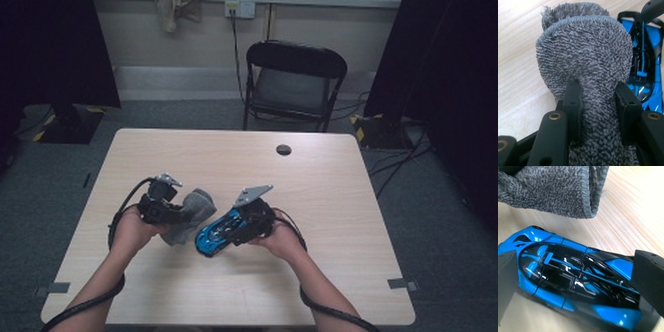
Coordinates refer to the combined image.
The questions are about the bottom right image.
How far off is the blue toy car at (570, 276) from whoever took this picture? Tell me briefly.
It's 12.2 cm away.

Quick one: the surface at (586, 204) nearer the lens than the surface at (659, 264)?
Nope.

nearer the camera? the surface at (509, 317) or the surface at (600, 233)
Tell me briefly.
The surface at (509, 317) is nearer.

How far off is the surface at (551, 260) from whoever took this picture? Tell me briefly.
I'd estimate 12.9 cm.

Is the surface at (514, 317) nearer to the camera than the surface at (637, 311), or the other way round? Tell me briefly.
The surface at (637, 311) is closer to the camera.

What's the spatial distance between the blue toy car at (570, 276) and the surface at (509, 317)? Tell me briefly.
I get 6.9 cm.

